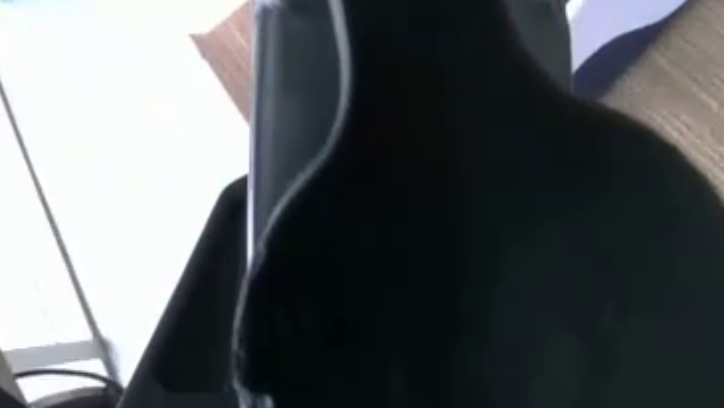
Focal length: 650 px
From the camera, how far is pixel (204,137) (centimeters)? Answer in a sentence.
Pixel (204,137) is at a depth of 158.0 centimeters.
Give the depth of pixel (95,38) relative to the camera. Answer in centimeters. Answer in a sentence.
Along the camera's viewing axis, pixel (95,38) is 189.9 centimeters out.
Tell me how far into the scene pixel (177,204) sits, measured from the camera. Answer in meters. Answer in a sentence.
Pixel (177,204) appears at a camera distance of 1.630 meters.
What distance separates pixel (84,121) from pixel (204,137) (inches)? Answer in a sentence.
The direct distance between pixel (84,121) and pixel (204,137) works out to 22.3 inches.
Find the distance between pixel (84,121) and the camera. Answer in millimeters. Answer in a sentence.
Looking through the camera, pixel (84,121) is about 1906 millimeters away.
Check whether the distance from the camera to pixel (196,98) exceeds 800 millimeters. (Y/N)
Y.
